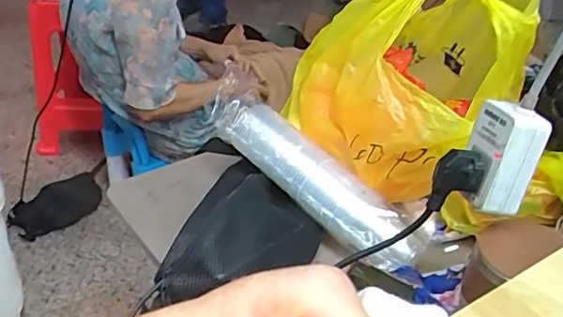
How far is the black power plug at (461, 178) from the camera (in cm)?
48.2
